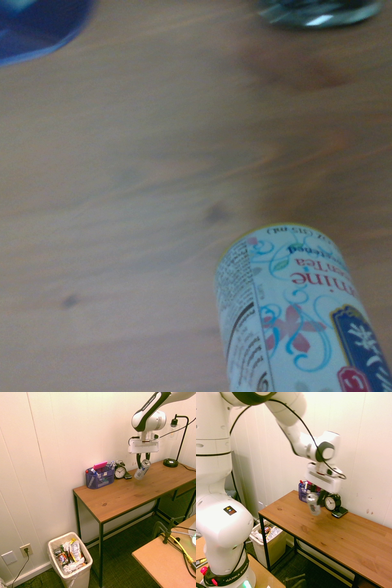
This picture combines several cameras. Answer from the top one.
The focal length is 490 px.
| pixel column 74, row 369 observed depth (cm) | 36.7 |
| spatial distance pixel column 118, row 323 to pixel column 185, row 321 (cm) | 4.8 |
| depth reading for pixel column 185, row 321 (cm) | 35.1 |
